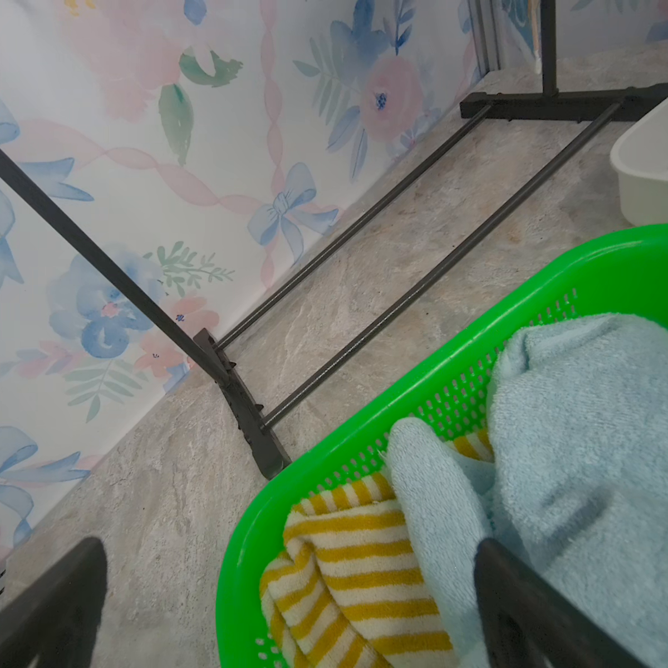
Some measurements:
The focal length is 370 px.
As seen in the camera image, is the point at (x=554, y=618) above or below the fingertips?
below
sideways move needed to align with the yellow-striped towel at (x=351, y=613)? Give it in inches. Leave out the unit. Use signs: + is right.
1.3
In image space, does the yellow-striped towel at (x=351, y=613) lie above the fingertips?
no
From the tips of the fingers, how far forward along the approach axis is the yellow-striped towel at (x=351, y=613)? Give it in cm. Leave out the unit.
6.7
